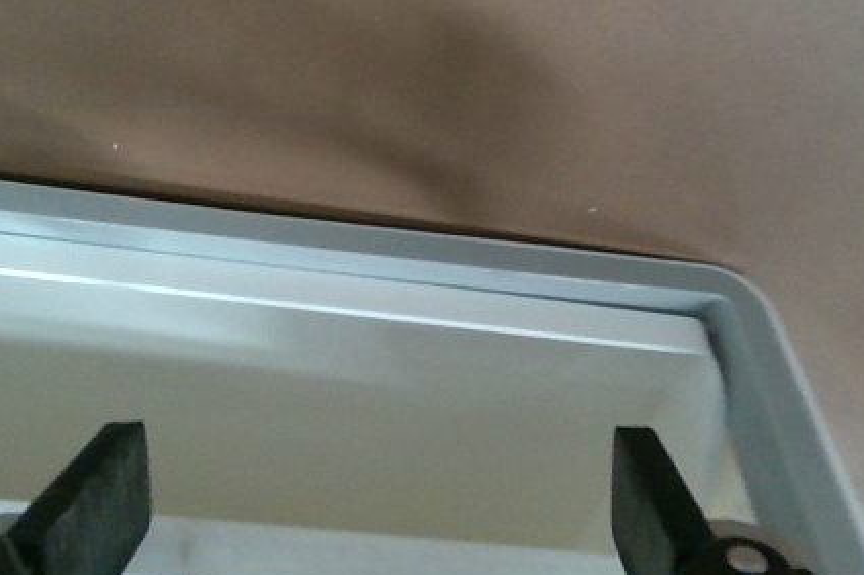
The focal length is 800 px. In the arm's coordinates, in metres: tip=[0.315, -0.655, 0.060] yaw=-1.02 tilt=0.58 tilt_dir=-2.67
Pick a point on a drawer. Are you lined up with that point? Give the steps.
Drawer: pixel (381, 346)
Where the gripper would land: (380, 470)
Gap right in the picture: about -0.005 m
Gap up in the picture: about -0.017 m (measured in the arm's xy plane; from this camera angle, the point appears above the landing spot)
Picture right, in the arm's axes = (cos(yaw), sin(yaw)) = (cos(-1.02), sin(-1.02)) = (0.523, -0.852)
Picture up, in the arm's axes = (-sin(yaw), cos(yaw)) = (0.852, 0.523)
Move = gap right * picture right + gap up * picture up = -0.005 * (0.523, -0.852) + (-0.017) * (0.852, 0.523) = (-0.017, -0.005) m
New position = tip + move = (0.315, -0.655) + (-0.017, -0.005) = (0.298, -0.660) m
Distance to move = sqrt((-0.017)^2 + (-0.005)^2) = 0.018 m
Lined up (within 0.02 m)? 0.018 < 0.02, so yes
